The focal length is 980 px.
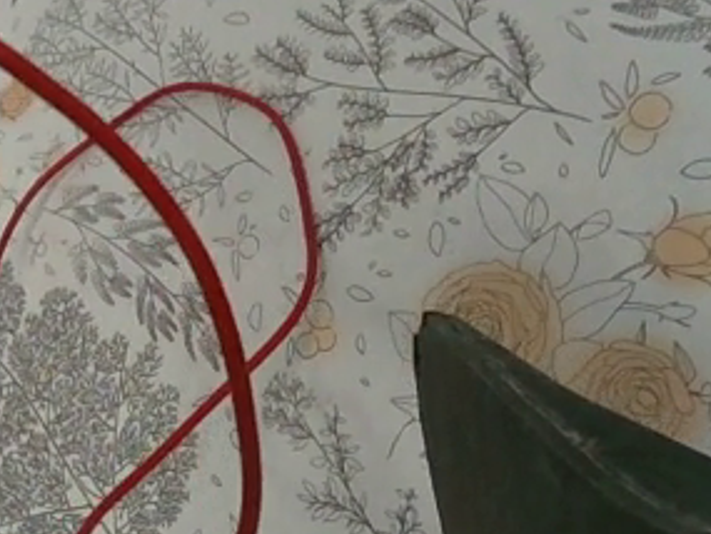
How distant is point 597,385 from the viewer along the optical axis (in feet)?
0.835

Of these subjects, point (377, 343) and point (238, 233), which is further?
point (238, 233)

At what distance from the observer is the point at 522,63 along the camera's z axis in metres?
0.288

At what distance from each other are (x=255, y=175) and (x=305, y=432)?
87 millimetres

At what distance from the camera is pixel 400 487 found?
271mm

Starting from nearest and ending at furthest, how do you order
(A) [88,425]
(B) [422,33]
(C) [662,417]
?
(C) [662,417]
(B) [422,33]
(A) [88,425]

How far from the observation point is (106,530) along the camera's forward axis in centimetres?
31.3

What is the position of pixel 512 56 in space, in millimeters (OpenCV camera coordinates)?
(45, -61, 291)

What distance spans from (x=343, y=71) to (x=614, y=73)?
0.086 metres

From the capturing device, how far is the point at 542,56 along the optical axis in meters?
0.286

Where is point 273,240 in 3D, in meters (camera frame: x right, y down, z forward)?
(-0.027, -0.008, 0.313)

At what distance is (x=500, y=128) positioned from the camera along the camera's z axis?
0.286 m

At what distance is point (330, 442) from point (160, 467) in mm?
61

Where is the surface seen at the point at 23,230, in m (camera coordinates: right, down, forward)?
(-0.130, -0.014, 0.372)

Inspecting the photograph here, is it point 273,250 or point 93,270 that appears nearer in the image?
point 273,250

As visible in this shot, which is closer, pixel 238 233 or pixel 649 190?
pixel 649 190

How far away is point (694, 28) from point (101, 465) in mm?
221

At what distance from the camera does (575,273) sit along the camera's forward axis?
0.868ft

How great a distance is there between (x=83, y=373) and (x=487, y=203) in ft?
0.500

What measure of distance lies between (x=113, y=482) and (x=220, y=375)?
0.053 metres

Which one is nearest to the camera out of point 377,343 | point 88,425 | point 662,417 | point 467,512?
point 467,512

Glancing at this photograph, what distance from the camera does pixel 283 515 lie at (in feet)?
0.935

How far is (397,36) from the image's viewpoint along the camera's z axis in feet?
1.023
